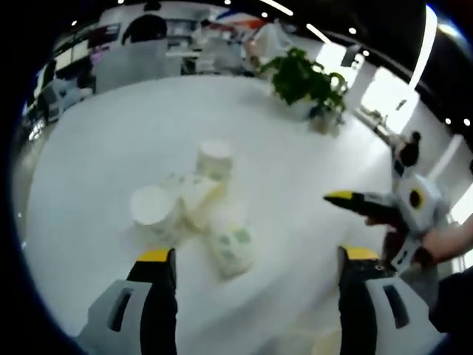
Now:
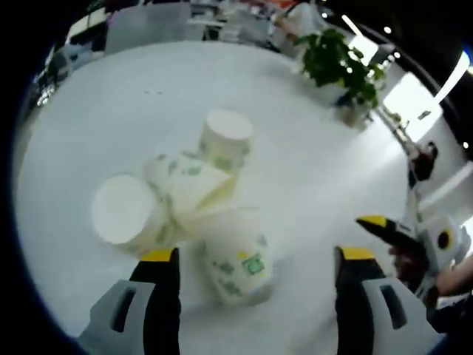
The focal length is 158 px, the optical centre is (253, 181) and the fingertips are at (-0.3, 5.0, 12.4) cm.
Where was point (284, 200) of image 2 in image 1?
[268, 200]
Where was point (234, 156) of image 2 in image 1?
[223, 170]
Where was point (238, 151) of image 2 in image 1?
[225, 166]
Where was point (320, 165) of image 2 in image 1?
[296, 170]
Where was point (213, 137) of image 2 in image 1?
[207, 158]
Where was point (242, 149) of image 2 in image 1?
[227, 165]
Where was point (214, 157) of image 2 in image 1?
[209, 173]
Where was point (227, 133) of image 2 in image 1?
[215, 154]
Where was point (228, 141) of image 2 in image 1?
[217, 160]
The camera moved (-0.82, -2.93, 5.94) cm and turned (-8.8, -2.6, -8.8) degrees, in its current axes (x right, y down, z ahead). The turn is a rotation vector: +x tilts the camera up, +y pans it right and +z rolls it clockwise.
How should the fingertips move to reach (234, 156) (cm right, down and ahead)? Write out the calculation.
Match in image 1: (223, 170)
Lens distortion: small
With the camera's turn undone = (223, 170) rotated by (8.8, 2.6, 8.8) degrees = (234, 141)
Shift in y = 141 - 156 = -15 px
Pixels from centre = 141 - 181 = -40 px
Depth = (focal length · move down - pixels from centre · move ahead) / shift = (158 · (-2.93) - (-40) · 5.94) / (-15) = (-462.94 - (-237.6)) / (-15) = -225.34 / (-15) = 15.0 cm
Right of the camera = (x - centre x) · depth / focal length = (234 - 253) · 15.0 / 158 = -1.8 cm
Down from the camera = (y - centre y) · depth / focal length = (156 - 181) · 15.0 / 158 = -2.4 cm
From the fingertips = (right, down, depth) - fingertips = (-1.8, -2.4, 15.0) - (-0.3, 5.0, 12.4) = (-1.5, -7.4, 2.6) cm
Is that point where the fingertips would close? no
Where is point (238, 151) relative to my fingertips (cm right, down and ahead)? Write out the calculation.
Match in image 1: (225, 166)
Lens distortion: small
With the camera's turn undone = (225, 166) rotated by (8.8, 2.6, 8.8) degrees = (236, 138)
Shift in y = 138 - 151 = -13 px
Pixels from centre = 138 - 181 = -43 px
Depth = (focal length · move down - pixels from centre · move ahead) / shift = (158 · (-2.93) - (-43) · 5.94) / (-13) = (-462.94 - (-255.42)) / (-13) = -207.52 / (-13) = 16.0 cm
Right of the camera = (x - centre x) · depth / focal length = (238 - 253) · 16.0 / 158 = -1.5 cm
Down from the camera = (y - centre y) · depth / focal length = (151 - 181) · 16.0 / 158 = -3.0 cm
From the fingertips = (right, down, depth) - fingertips = (-1.5, -3.0, 16.0) - (-0.3, 5.0, 12.4) = (-1.2, -8.0, 3.6) cm
Is that point where the fingertips would close? no
